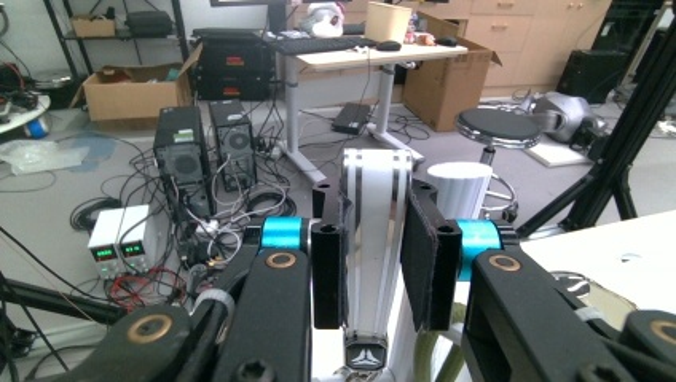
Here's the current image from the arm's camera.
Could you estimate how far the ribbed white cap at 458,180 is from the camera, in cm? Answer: It's 10.1 centimetres away.
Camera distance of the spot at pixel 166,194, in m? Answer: Approximately 1.343 metres.
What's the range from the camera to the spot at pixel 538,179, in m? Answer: 1.886 metres, roughly.
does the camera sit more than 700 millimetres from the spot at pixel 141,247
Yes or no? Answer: yes
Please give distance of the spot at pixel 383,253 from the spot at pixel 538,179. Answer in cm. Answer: Just about 207.6 centimetres.
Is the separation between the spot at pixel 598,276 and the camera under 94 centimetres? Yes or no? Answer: yes
